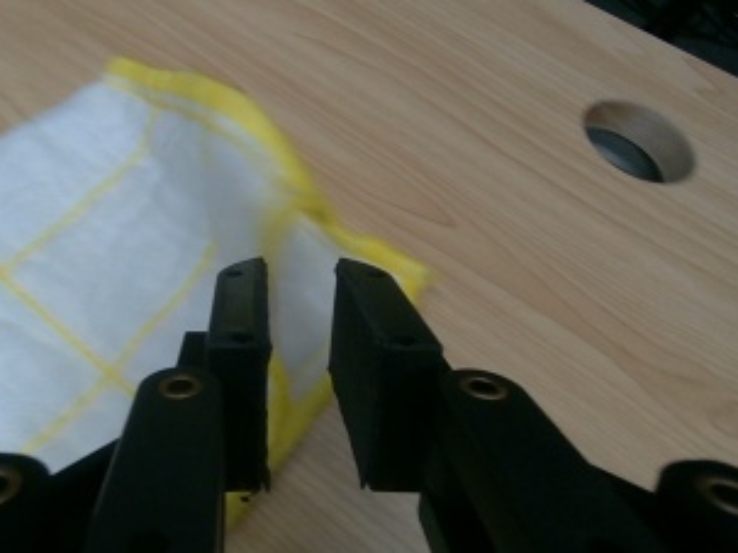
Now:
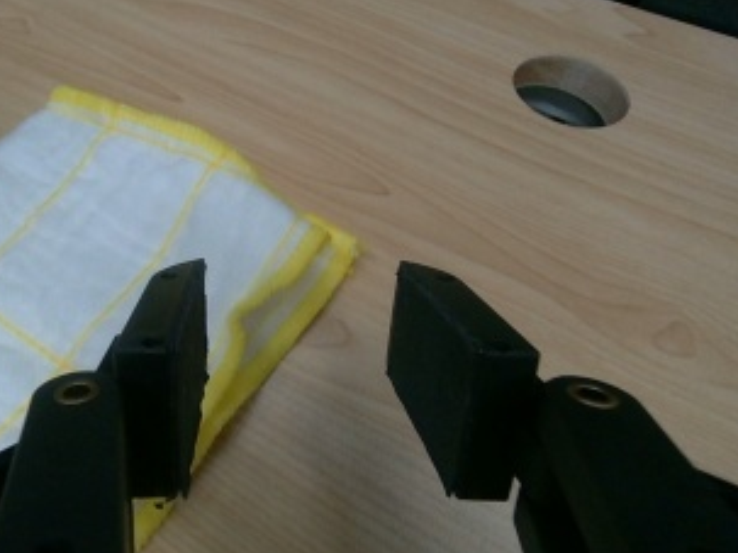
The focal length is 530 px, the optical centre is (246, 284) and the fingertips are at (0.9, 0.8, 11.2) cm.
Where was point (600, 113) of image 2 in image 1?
[659, 167]
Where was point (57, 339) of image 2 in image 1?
[103, 344]
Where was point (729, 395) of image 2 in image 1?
out of view
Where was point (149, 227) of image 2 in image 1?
[203, 229]
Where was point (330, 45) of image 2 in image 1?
[400, 54]
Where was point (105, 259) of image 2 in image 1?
[157, 259]
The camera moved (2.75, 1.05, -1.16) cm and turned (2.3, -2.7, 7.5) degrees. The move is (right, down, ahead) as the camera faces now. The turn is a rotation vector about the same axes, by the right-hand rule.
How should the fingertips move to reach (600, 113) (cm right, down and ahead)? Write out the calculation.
In image 1: (659, 167)
Lens distortion: small
Without the rotation = (659, 167) rotated by (-2.3, 2.7, -7.5) degrees = (678, 129)
Parallax in x = 678 - 600 = 78 px
Pixels from centre = 678 - 246 = 432 px
Depth = (focal length * move right - pixels from centre * move ahead) / parallax = (530 * 2.75 - 432 * (-1.16)) / 78 = (1457.5 - (-501.12)) / 78 = 1958.62 / 78 = 25.1 cm
Right of the camera ~ 17.0 cm
Down from the camera ~ -8.2 cm
Offset = (right, down, depth) - fingertips = (17.0, -8.2, 25.1) - (0.9, 0.8, 11.2) = (16.1, -9.0, 13.9) cm
If I closed now, would that point be between the fingertips? no
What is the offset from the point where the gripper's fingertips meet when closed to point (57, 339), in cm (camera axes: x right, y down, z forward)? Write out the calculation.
In image 1: (103, 344)
Lens distortion: small
Without the rotation = (103, 344) rotated by (-2.3, 2.7, -7.5) degrees = (139, 381)
Parallax in x = 139 - 57 = 82 px
Pixels from centre = 139 - 246 = -107 px
Depth = (focal length * move right - pixels from centre * move ahead) / parallax = (530 * 2.75 - (-107) * (-1.16)) / 82 = (1457.5 - 124.12) / 82 = 1333.38 / 82 = 16.3 cm
Right of the camera = (x - centre x) * depth / focal length = (57 - 246) * 16.3 / 530 = -5.8 cm
Down from the camera = (y - centre y) * depth / focal length = (339 - 284) * 16.3 / 530 = 1.7 cm
Offset = (right, down, depth) - fingertips = (-5.8, 1.7, 16.3) - (0.9, 0.8, 11.2) = (-6.7, 0.9, 5.1) cm
If I closed now, would that point be between the fingertips? no
